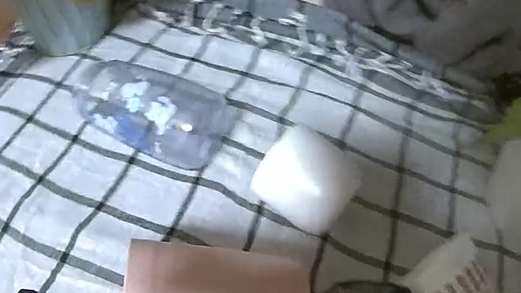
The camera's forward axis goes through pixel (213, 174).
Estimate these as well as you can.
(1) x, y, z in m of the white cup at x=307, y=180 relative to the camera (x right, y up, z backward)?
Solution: (0.065, 0.000, -0.266)
